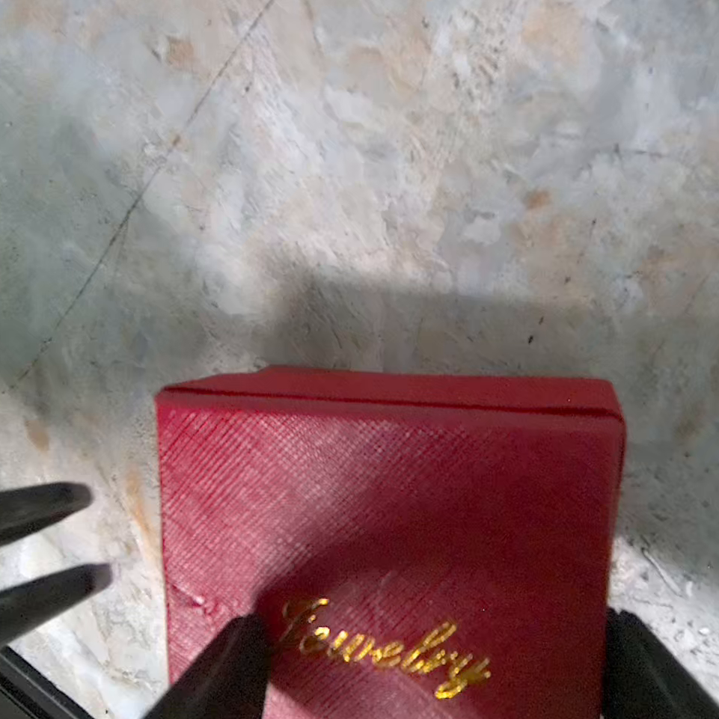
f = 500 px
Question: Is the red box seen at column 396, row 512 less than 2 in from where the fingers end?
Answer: Yes.

